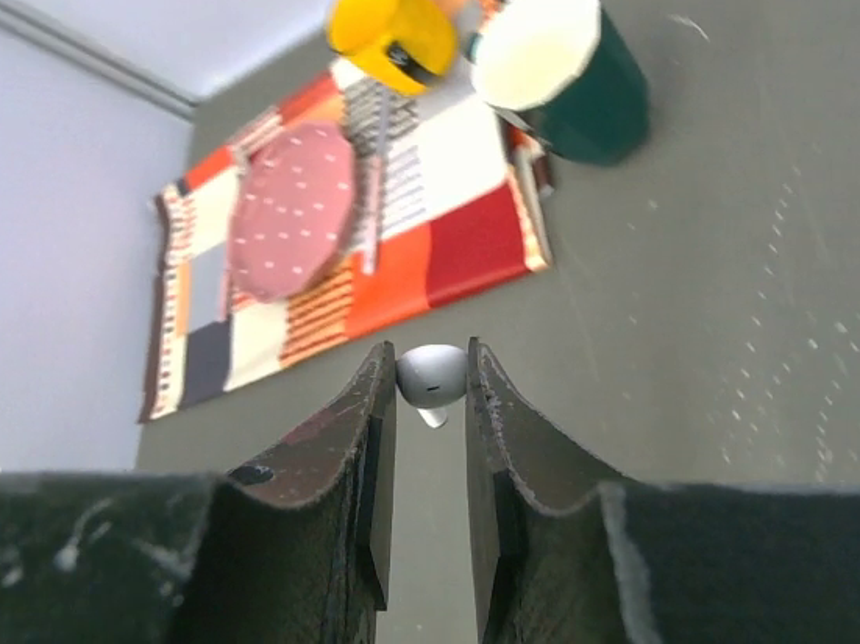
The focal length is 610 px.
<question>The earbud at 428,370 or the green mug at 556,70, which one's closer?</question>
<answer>The earbud.</answer>
